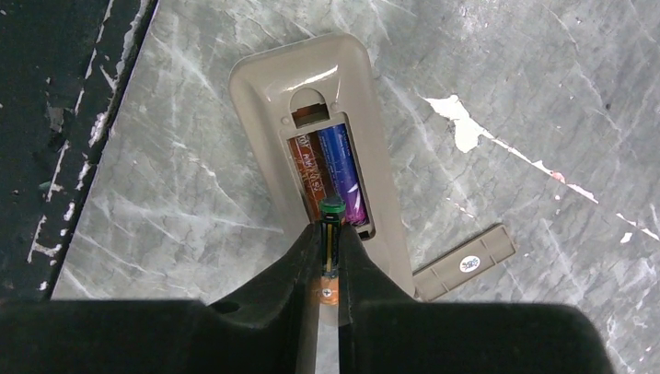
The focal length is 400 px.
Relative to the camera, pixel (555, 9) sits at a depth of 14.9 centimeters.
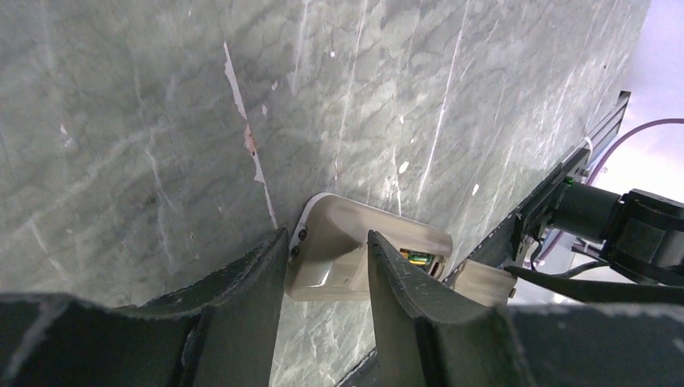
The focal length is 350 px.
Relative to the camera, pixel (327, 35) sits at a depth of 13.2 centimeters.
